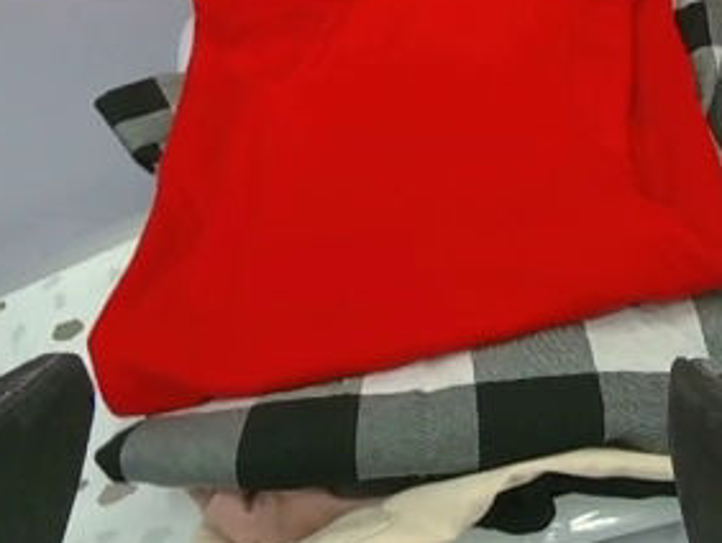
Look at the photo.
viewer distance to pixel column 280, row 1 ... 20.1 inches
measured depth of pixel column 628, row 265 ... 12.7 inches
far object pixel column 72, row 405 vs pixel column 492, row 462 ... Pixel column 492, row 462
pixel column 382, row 495 depth from viewpoint ... 13.9 inches
depth reading for pixel column 318, row 318 ... 14.4 inches
pixel column 382, row 495 ↔ pixel column 318, row 318 distance ... 2.6 inches
pixel column 649, row 88 camera distance ... 16.2 inches
measured distance pixel column 649, row 88 to pixel column 628, row 265 ... 4.8 inches
